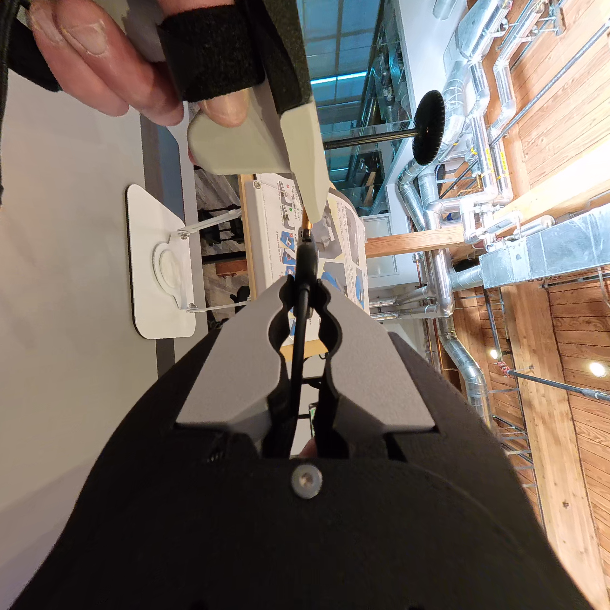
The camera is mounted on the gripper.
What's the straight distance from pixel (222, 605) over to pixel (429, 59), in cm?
425 centimetres.
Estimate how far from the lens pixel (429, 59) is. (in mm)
2889 millimetres.
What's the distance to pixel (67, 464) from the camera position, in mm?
230 millimetres.
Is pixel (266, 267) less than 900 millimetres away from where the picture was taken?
Yes.
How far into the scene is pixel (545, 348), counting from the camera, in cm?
262 centimetres.
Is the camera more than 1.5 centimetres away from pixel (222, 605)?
Yes.
